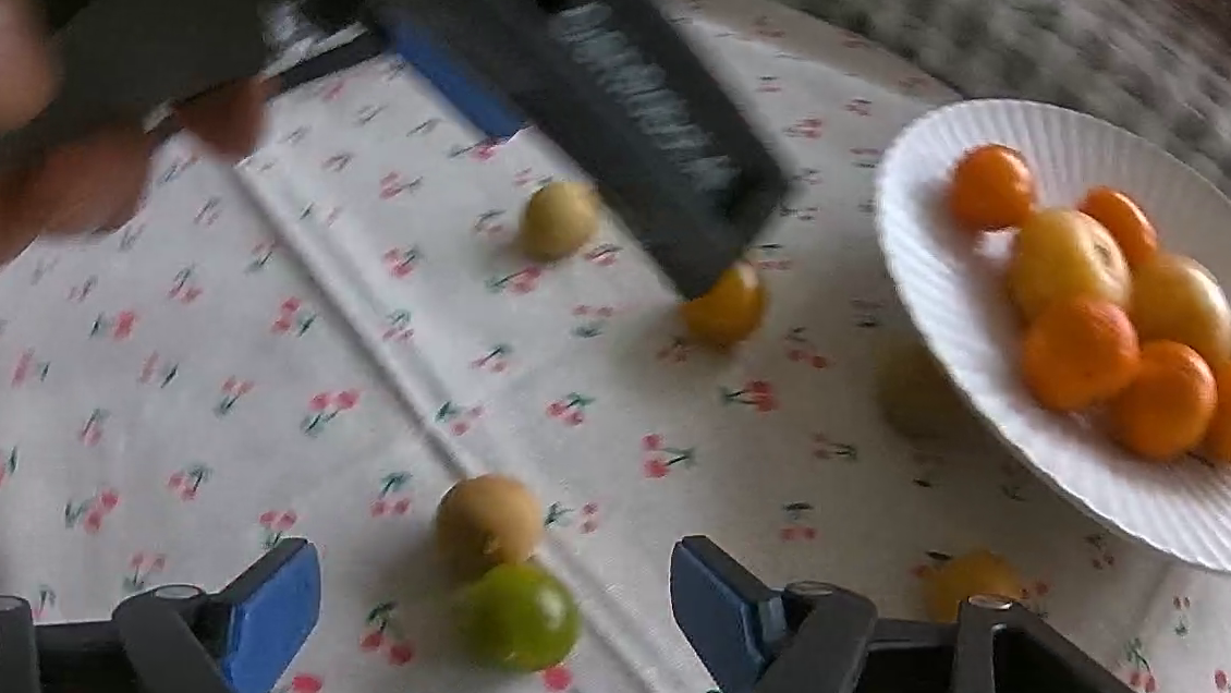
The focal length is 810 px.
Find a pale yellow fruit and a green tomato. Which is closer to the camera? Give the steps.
Pale yellow fruit: at (1060, 256), depth ≈ 21.2 cm
Green tomato: at (515, 615), depth ≈ 17.8 cm
Comparison: 17.8 < 21.2
Closer: green tomato
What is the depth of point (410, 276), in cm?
27.4
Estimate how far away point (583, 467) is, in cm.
22.4
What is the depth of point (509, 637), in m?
0.177
